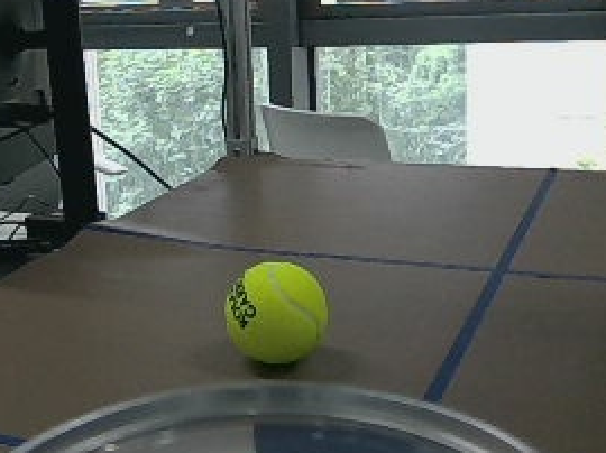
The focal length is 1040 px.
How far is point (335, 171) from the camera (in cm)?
124.2
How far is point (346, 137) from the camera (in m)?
2.009
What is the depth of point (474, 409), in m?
0.616
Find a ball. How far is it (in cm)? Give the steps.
Position in the image: (277, 308)
Edges: (225, 313), (326, 313)
Apparent size = 326 − 225 = 101 px
Physical size ≈ 6.6 cm
Distance = focal length × physical size / apparent size = 1040 × 6.6 / 101 = 68.0 cm
